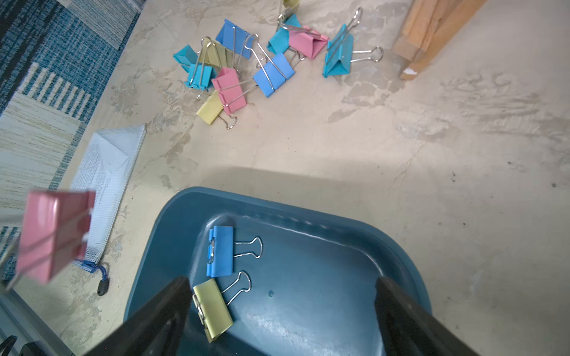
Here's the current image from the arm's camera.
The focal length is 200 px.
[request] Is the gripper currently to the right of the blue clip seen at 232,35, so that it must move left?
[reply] yes
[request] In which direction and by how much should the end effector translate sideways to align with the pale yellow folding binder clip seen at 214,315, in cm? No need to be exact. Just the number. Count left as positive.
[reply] +7
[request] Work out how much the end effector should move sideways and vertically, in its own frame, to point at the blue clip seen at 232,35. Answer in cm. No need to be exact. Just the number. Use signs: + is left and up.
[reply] [+8, +13]
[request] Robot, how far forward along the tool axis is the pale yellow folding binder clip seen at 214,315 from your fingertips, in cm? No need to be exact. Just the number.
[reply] 6
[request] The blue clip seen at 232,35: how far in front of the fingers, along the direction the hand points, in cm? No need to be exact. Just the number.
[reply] 29
